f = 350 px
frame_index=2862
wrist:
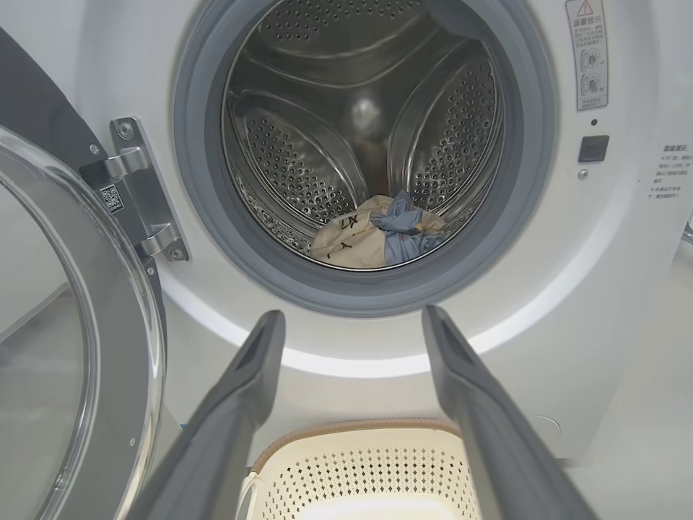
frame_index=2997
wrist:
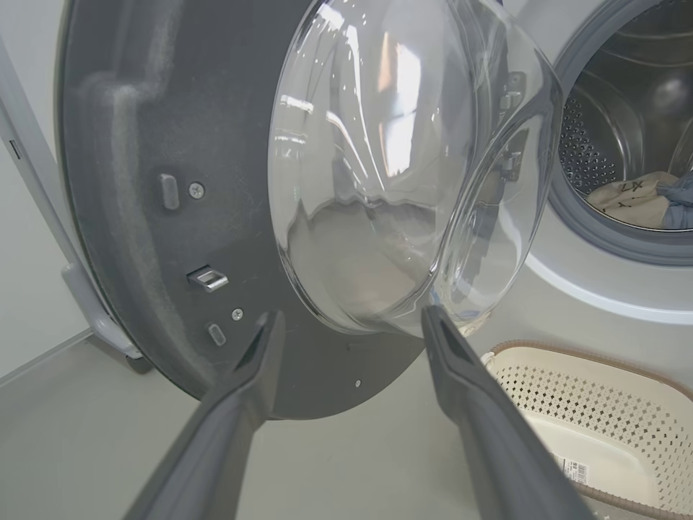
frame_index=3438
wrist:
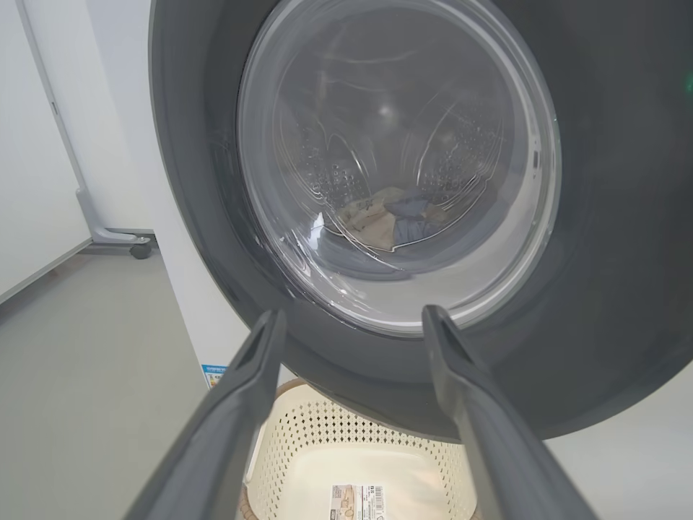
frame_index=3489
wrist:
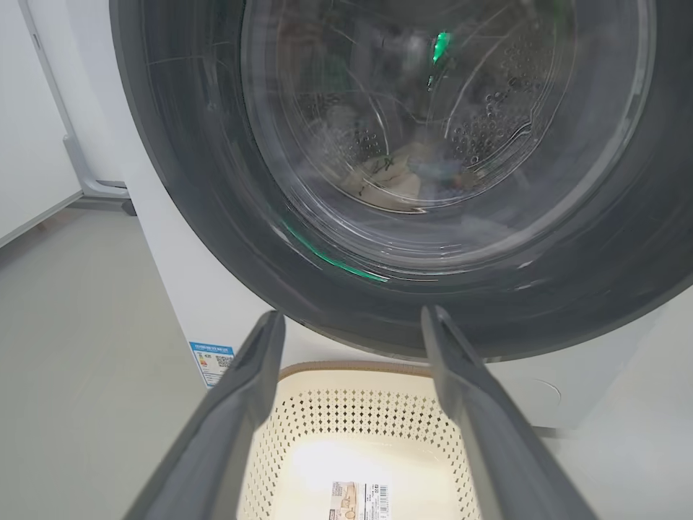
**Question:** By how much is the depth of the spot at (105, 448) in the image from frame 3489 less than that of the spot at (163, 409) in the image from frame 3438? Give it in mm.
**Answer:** 153

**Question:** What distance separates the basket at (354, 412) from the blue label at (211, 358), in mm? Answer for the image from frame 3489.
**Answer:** 226

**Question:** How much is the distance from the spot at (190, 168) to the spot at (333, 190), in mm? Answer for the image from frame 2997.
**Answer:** 79

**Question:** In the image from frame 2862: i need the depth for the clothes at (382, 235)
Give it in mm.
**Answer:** 487

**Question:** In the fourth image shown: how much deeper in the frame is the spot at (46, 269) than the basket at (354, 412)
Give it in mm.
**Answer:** 358

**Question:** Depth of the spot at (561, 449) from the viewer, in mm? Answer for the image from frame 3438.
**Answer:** 577

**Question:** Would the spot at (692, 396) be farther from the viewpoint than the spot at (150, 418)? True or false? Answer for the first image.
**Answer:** true

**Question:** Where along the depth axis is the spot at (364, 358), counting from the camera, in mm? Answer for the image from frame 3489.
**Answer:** 448

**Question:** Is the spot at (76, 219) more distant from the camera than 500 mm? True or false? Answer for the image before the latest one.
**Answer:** true

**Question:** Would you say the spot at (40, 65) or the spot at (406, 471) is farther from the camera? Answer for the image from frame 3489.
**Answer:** spot at (40, 65)

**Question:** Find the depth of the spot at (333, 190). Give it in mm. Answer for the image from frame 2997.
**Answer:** 211

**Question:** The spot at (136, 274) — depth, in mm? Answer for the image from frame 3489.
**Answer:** 849

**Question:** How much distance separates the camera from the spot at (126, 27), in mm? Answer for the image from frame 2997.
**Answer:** 139

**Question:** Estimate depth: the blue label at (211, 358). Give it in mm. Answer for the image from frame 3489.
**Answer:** 518

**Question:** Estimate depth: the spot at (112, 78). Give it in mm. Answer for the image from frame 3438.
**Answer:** 373

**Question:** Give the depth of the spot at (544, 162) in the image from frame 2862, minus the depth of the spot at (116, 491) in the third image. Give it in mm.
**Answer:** -211

